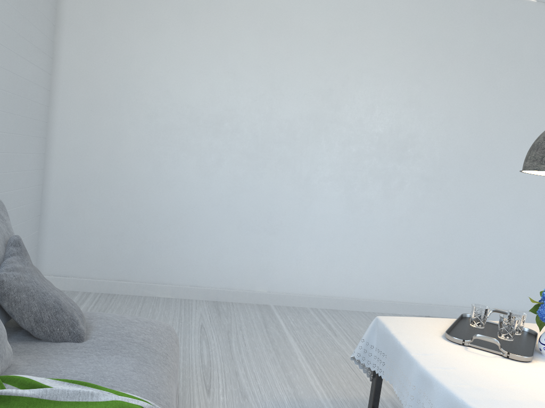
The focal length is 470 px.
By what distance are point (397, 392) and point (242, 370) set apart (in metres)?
1.46

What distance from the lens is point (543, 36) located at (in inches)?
207

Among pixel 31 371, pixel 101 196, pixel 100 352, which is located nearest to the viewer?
pixel 31 371

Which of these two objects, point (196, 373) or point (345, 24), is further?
point (345, 24)

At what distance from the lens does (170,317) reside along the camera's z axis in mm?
4237

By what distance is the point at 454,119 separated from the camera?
17.0 feet

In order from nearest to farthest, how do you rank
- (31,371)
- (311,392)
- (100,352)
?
(31,371), (100,352), (311,392)

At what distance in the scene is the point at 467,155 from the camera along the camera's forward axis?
17.3 feet

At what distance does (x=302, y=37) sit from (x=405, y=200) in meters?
2.05

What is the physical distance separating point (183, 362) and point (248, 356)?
0.52 metres

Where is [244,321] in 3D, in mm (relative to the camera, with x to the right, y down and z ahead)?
(-260, 1018, 4392)

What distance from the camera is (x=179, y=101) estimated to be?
464 centimetres

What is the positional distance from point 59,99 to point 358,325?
362 centimetres

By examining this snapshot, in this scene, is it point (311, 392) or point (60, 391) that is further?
point (311, 392)

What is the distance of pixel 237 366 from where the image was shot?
11.2ft

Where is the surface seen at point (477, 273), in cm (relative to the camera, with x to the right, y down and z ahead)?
(237, 71, 545)

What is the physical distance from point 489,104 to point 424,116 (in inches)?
31.1

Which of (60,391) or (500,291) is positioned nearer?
(60,391)

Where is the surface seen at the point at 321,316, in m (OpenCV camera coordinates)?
(0.51, 1.07, 4.86)

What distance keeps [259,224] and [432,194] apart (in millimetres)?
1958

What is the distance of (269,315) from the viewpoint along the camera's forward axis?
4.66 metres

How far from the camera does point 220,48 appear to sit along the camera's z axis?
4652mm

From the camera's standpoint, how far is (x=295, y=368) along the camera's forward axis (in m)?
3.49
